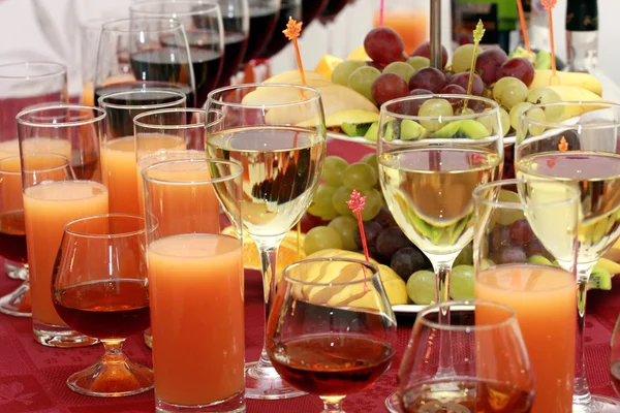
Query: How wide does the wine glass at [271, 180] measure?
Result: About 0.063 m.
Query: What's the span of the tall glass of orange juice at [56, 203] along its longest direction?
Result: About 0.149 m.
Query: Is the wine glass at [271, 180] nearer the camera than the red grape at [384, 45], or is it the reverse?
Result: The wine glass.
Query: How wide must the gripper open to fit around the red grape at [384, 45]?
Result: About 0.024 m.
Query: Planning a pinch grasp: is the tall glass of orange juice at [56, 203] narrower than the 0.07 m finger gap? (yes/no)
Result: Yes.
